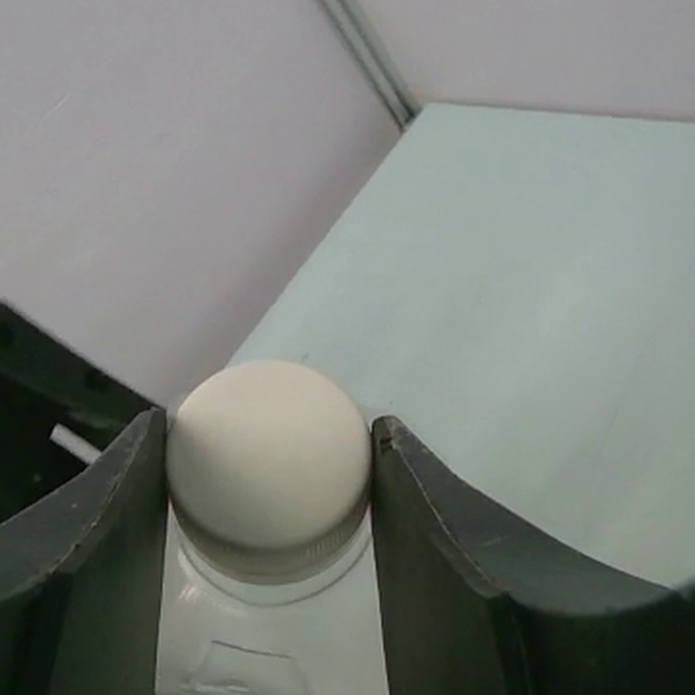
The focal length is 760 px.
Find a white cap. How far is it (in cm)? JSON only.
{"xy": [268, 442], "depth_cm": 14.1}
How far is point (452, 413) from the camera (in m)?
0.695
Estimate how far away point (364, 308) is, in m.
0.844
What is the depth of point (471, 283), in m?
0.772
